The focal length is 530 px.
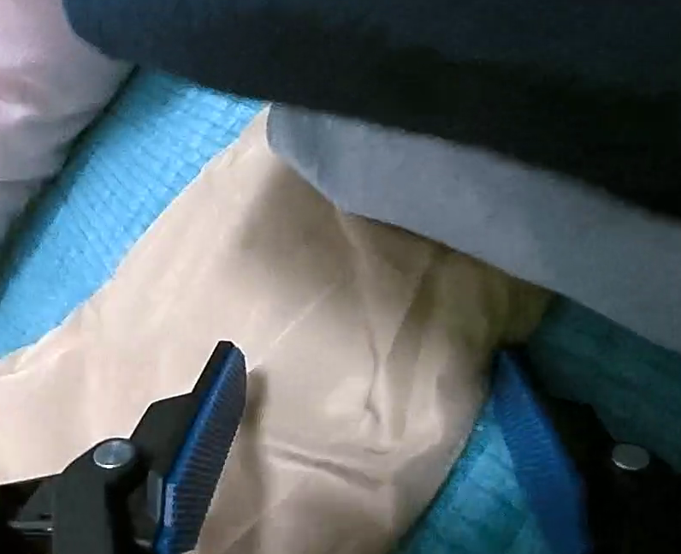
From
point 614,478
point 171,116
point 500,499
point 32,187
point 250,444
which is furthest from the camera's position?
point 32,187

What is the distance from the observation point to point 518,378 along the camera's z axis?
9.7 cm

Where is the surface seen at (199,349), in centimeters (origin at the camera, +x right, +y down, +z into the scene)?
(-4.1, 2.1, 14.9)

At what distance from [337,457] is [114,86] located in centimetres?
28.8

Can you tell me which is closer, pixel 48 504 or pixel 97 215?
pixel 48 504

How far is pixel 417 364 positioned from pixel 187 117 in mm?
169

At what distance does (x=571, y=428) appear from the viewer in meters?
0.083

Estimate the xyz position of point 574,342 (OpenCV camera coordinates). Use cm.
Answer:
(4.7, 1.4, 9.9)

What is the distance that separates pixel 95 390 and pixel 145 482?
4.18 inches

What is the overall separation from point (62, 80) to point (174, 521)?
0.299 meters

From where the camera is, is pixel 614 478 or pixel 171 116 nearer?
pixel 614 478

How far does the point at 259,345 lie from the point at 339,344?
0.080 ft

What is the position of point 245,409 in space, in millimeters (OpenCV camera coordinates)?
(-24, 34, 129)

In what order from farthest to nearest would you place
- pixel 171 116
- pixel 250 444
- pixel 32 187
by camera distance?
pixel 32 187 > pixel 171 116 > pixel 250 444

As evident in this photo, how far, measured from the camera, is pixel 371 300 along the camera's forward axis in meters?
0.122

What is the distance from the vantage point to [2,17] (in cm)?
23.1

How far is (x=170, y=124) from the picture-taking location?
233 millimetres

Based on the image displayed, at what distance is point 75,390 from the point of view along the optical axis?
0.174 metres

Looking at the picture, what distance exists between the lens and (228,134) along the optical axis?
198mm

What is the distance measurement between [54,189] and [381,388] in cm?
26.8

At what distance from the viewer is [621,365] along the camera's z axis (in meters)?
0.092

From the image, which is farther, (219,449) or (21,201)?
(21,201)

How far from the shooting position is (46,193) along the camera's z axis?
0.298 m
